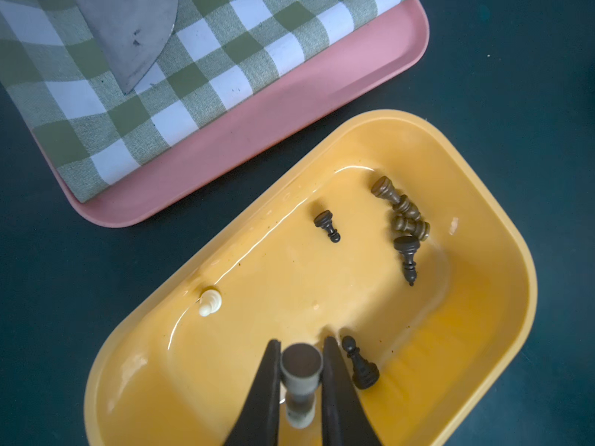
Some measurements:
**distance from camera to the storage box at (494,309) in millimetres?**
167 millimetres

**Guess how far the spot at pixel (575,219) is from the lens. Report lengths in millimetres.**
230 millimetres

**Can you measure the storage box at (494,309) to the spot at pixel (72,378) in millimetres?**
295 millimetres

**For this image, determine the depth of the spot at pixel (72,378). Report lengths in millimetres.**
180 millimetres

**Of the spot at pixel (505,267) and the spot at pixel (105,413), is the latter farther from the camera? True or false?**
False

**What depth does the camera see the spot at pixel (144,423) at in millimetres?**
145 millimetres

